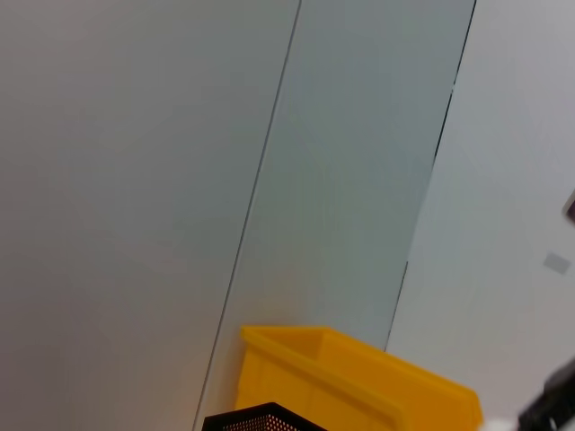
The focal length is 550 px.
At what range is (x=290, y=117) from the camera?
536 mm

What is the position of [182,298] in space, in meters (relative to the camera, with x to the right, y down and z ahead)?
(-0.085, 0.070, 0.474)

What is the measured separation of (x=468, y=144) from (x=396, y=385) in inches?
16.15

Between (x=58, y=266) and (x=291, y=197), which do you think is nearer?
(x=58, y=266)

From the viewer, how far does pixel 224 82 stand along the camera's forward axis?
0.458m

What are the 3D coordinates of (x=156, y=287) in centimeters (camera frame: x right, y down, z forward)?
(-10.2, 5.7, 44.8)

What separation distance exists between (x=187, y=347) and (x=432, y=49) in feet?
1.702

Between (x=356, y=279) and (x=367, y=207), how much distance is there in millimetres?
97

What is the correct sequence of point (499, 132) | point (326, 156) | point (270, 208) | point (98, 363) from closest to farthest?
point (98, 363) < point (270, 208) < point (326, 156) < point (499, 132)

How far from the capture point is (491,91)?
31.62 inches

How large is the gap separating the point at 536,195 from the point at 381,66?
0.295m

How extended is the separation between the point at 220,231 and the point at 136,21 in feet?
0.625

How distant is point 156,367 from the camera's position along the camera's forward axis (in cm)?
46.8

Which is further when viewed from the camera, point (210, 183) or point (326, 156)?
point (326, 156)

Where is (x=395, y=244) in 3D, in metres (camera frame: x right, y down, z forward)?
(0.166, 0.039, 0.797)

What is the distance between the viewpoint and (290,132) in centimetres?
54.1

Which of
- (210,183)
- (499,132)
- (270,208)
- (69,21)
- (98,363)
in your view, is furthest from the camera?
(499,132)

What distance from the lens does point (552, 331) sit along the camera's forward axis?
730 mm

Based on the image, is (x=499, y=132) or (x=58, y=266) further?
(x=499, y=132)

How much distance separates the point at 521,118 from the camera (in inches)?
30.64

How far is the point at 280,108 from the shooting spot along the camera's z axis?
0.522 m

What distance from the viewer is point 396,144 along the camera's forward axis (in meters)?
0.726

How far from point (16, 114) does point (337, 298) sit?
0.453m
